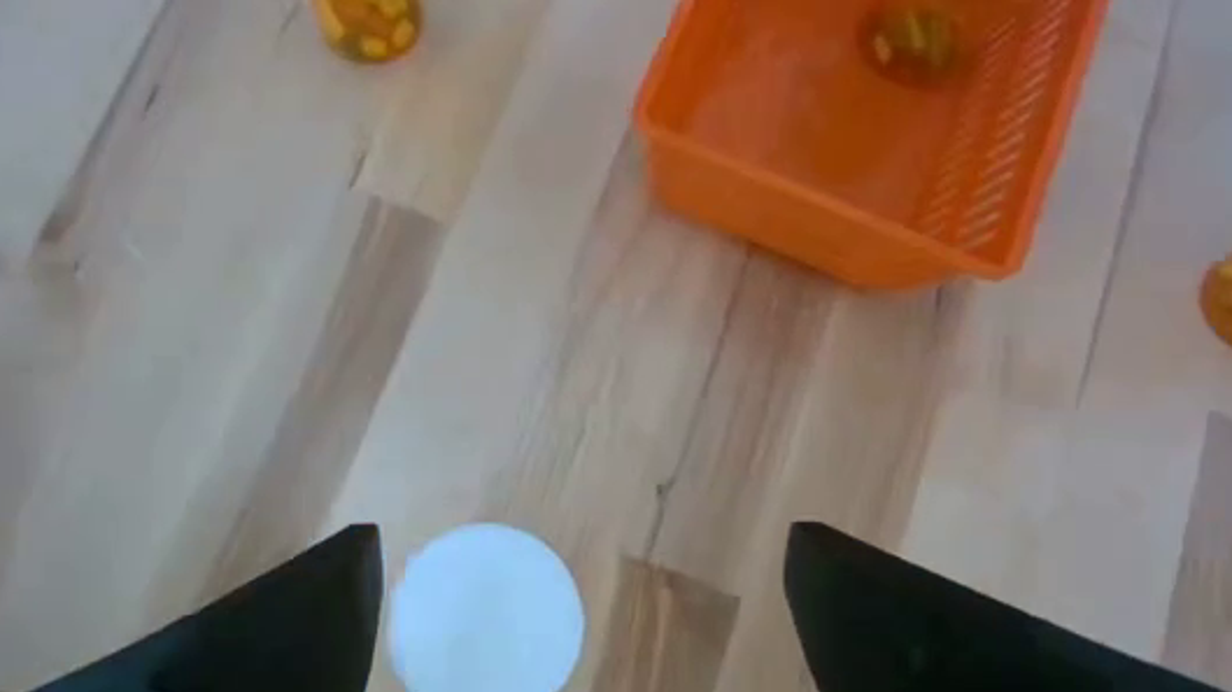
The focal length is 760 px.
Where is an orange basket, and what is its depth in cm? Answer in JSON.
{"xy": [872, 173], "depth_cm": 26.5}
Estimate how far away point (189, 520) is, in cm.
23.8
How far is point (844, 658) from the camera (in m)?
0.090
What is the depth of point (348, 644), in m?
0.091
